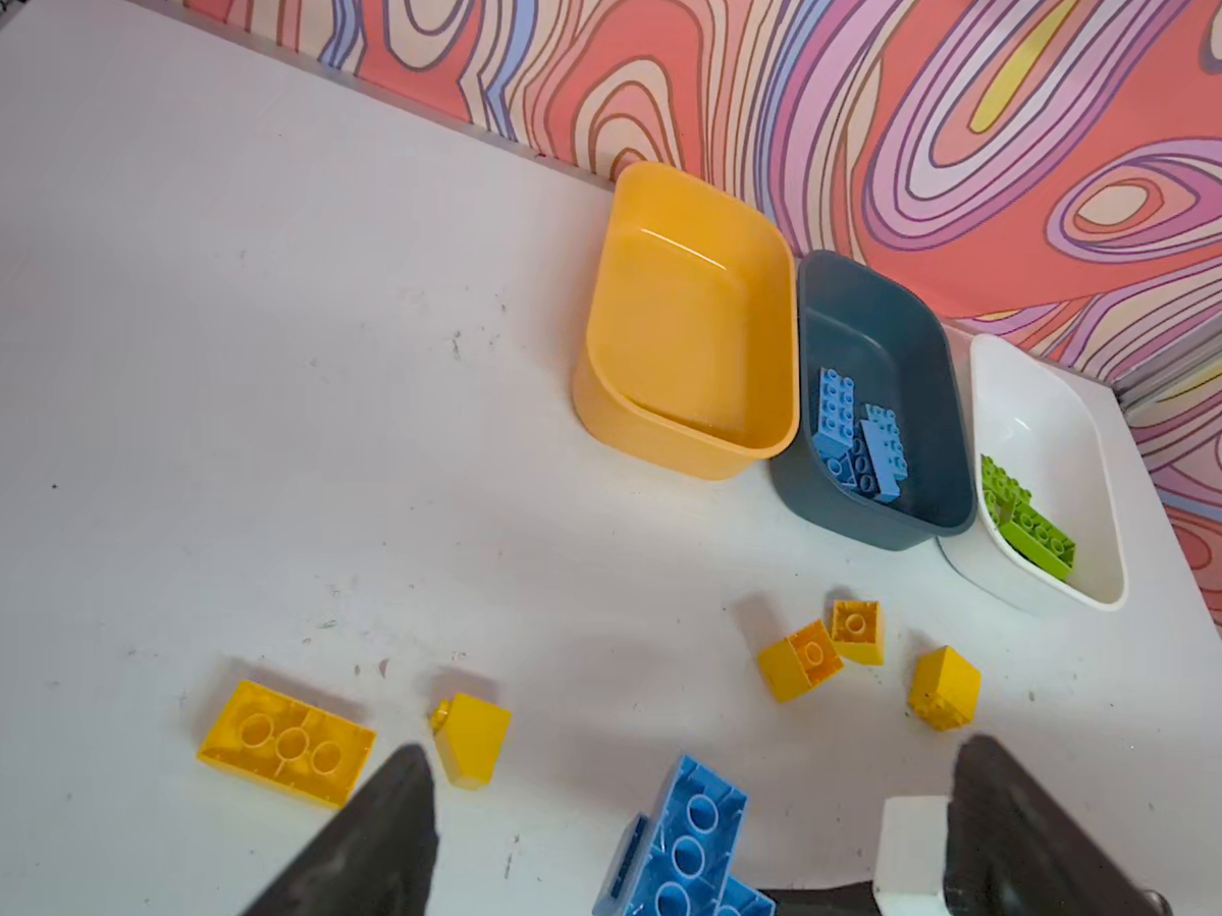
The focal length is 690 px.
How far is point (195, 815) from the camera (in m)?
0.295
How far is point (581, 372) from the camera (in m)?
0.453
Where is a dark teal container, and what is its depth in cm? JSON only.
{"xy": [873, 334], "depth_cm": 67.7}
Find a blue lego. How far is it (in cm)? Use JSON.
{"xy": [676, 860], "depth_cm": 25.3}
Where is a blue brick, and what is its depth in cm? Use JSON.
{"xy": [833, 431], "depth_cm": 53.2}
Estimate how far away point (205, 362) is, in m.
0.391
